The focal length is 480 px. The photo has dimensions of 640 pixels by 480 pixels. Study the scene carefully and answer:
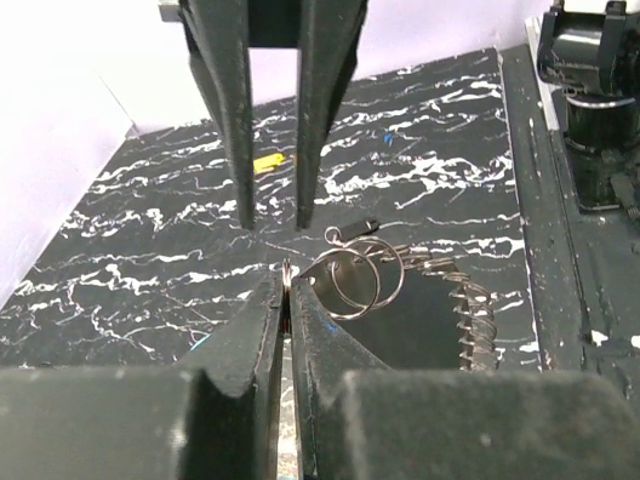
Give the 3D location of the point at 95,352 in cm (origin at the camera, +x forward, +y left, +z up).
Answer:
(54.0, 26.2, -13.1)

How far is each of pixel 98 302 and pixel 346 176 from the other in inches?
14.10

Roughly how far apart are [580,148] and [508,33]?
307 millimetres

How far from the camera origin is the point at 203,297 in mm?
538

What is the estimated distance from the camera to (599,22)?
0.38 m

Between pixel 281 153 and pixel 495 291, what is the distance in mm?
383

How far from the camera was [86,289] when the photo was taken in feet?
2.07

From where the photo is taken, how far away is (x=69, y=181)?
0.81m

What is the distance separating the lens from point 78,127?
2.759 feet

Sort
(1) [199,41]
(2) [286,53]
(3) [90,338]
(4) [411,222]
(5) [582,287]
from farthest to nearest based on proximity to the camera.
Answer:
(2) [286,53]
(3) [90,338]
(4) [411,222]
(5) [582,287]
(1) [199,41]

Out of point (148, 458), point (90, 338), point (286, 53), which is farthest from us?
point (286, 53)

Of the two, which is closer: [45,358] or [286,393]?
[286,393]

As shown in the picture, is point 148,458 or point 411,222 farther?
point 411,222

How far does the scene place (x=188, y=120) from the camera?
0.90 meters

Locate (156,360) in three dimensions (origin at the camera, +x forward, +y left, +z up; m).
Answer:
(0.497, 0.173, -0.128)

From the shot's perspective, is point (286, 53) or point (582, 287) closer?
point (582, 287)

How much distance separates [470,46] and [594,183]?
1.148 feet

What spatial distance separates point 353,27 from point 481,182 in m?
0.41

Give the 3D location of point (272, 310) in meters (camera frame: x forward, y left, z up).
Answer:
(0.108, 0.011, -0.016)

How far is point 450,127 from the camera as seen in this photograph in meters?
0.59

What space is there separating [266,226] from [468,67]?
36.6cm

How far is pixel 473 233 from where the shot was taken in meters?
0.47

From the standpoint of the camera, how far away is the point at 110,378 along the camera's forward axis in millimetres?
33
